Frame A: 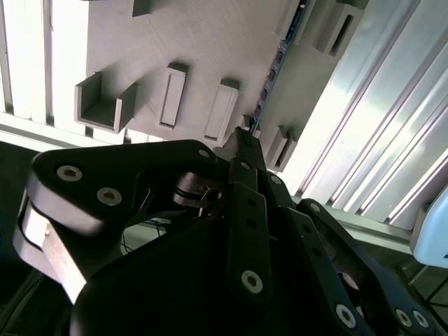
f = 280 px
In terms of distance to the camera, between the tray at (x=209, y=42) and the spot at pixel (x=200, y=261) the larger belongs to the tray at (x=209, y=42).
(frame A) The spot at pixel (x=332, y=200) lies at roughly 12.6 in from the camera.
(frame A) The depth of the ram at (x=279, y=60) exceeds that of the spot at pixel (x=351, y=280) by 4.7 in.
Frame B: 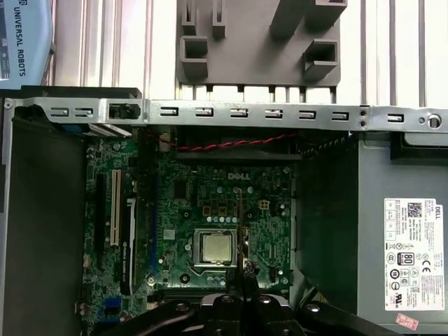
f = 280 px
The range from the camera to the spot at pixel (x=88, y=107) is 6.8 in.
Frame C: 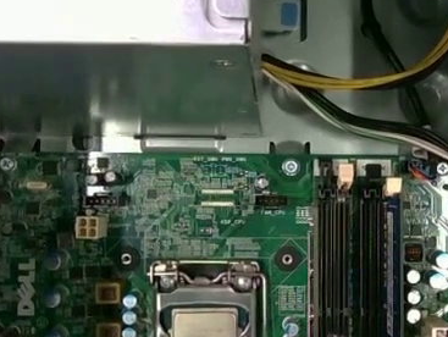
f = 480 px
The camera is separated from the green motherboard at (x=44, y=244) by 9.3 in.
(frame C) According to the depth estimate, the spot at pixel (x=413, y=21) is 9.3 in from the camera.
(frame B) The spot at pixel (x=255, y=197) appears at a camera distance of 13.1 in.
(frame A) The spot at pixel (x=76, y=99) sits 8.6 in from the camera.
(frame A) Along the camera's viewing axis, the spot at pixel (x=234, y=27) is 8.7 in out.
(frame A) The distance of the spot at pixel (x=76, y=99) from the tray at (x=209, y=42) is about 4.6 in.
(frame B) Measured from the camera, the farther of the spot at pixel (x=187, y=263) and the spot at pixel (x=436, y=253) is the spot at pixel (x=187, y=263).
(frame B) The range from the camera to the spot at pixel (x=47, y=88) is 8.0 in.
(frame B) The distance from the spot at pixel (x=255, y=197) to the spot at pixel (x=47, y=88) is 9.1 in.
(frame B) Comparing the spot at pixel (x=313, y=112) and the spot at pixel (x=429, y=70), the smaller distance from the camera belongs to the spot at pixel (x=313, y=112).
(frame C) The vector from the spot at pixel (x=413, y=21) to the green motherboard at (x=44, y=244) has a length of 8.3 in.
